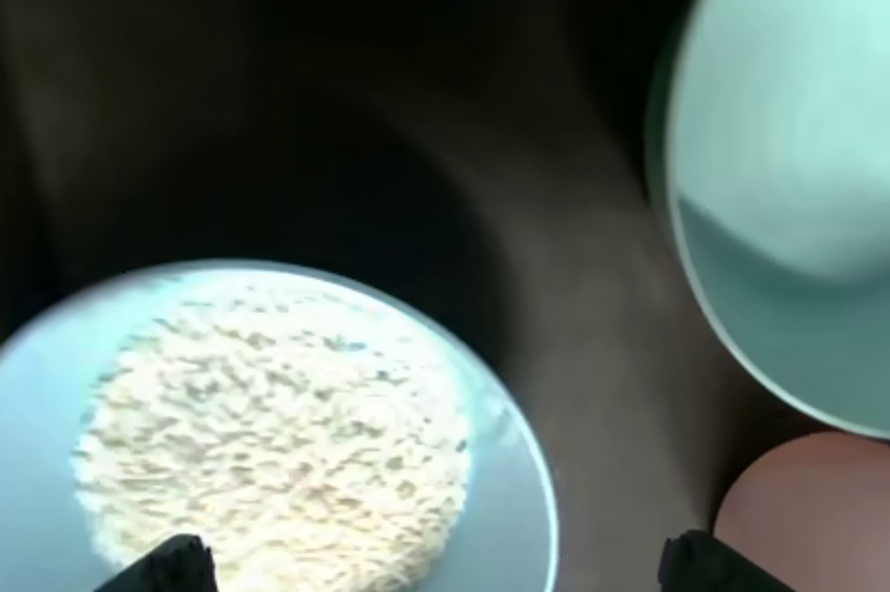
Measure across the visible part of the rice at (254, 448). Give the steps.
Real size ≈ 9.1 cm
Endpoints: (101, 387), (450, 526)
Size in pixels = √((450 − 101)² + (526 − 387)²) = 376 px
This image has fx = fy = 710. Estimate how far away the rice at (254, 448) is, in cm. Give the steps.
Depth = focal length × real size ÷ size in pixels = 710 × 9.1 ÷ 376 = 17.2 cm
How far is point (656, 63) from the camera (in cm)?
15.6
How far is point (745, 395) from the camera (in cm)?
18.5
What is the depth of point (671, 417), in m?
0.185
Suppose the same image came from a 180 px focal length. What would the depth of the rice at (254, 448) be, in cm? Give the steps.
Depth = focal length × real size ÷ size in pixels = 180 × 9.1 ÷ 376 = 4.4 cm
